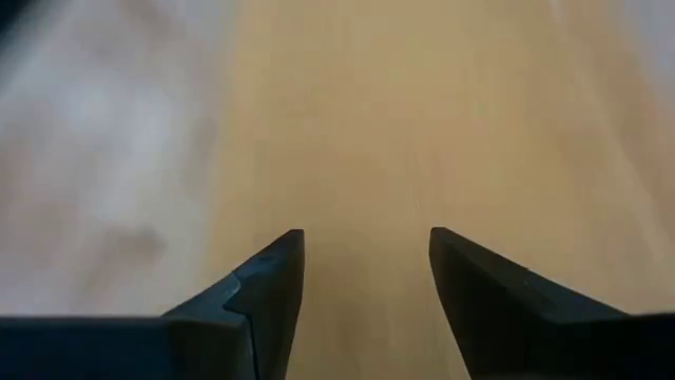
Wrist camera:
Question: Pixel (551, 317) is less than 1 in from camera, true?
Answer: nope

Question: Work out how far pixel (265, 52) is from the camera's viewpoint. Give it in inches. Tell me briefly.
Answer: The camera sees pixel (265, 52) at a depth of 7.2 in.

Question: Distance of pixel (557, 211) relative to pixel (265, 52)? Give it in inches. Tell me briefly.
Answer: In the real scene, pixel (265, 52) and pixel (557, 211) are separated by 6.2 in, point to point.

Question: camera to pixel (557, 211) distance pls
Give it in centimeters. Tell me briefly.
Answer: From the lens, pixel (557, 211) is about 13.2 cm away.

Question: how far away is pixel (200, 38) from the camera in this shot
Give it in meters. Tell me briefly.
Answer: Relative to the camera, pixel (200, 38) sits at a depth of 0.197 m.

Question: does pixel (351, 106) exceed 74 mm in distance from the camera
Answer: yep

